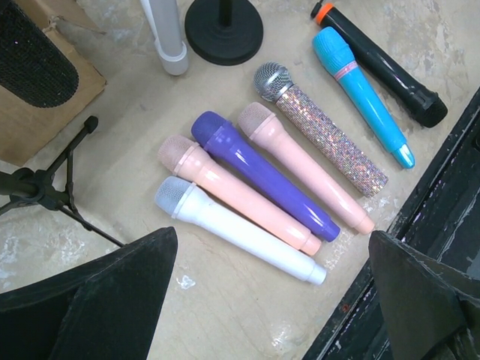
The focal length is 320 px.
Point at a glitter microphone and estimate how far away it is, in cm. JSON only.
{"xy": [276, 88], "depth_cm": 42.3}
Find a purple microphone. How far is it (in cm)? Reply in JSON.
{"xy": [217, 135], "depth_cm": 39.4}
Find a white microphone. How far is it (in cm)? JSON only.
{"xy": [184, 200], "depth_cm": 37.5}
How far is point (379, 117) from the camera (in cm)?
46.3
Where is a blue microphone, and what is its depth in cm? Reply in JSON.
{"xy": [331, 48], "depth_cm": 45.3}
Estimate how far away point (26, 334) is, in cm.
6.2
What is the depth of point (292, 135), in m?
0.462
